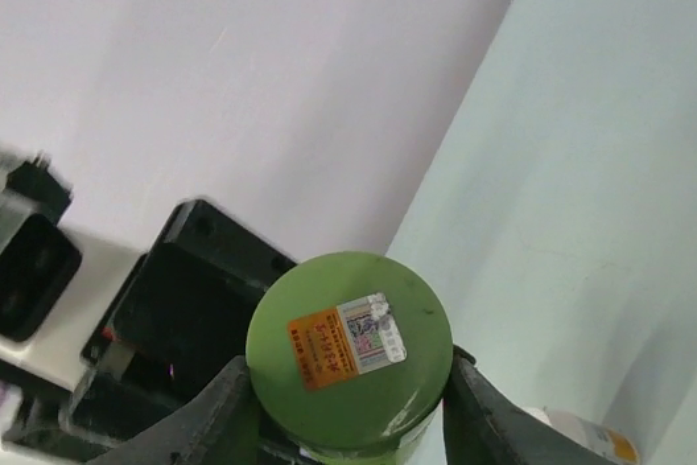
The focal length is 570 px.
Grasp planning: width of the green bottle seen at x=347, y=345? Roughly is fine.
5 centimeters.
